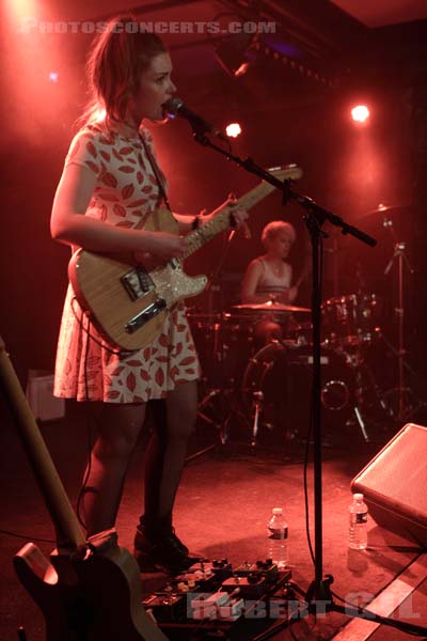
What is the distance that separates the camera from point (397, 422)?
272 inches

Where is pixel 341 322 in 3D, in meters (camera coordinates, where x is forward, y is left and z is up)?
(6.57, -1.09, -0.01)

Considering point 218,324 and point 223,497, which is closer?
point 223,497

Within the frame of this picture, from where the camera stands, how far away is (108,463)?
2699mm

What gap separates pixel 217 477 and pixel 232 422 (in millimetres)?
1817

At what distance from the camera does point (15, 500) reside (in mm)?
4332

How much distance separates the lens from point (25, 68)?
21.7ft

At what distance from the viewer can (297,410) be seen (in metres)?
6.38

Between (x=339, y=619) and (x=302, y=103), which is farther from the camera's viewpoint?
(x=302, y=103)

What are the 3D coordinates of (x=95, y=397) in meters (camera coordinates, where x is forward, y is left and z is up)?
(2.68, 0.41, -0.27)

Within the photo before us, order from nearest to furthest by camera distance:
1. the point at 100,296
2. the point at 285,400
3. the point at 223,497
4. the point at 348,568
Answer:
the point at 100,296
the point at 348,568
the point at 223,497
the point at 285,400

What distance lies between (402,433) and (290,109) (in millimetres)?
5927

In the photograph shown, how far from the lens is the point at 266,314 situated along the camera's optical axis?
6.18 metres

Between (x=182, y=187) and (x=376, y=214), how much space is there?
2997 mm

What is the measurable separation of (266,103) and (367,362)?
3.26 meters

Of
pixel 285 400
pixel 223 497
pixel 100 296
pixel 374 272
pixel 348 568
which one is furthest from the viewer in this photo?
pixel 374 272

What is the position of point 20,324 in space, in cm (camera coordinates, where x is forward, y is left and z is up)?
(756, 189, -4)

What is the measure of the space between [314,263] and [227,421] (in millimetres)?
3841

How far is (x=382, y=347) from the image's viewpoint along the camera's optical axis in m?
8.19

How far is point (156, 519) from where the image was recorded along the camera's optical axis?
3.08 meters

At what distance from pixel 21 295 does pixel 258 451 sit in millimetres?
3104

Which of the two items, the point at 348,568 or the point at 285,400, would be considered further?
the point at 285,400

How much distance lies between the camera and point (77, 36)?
776cm
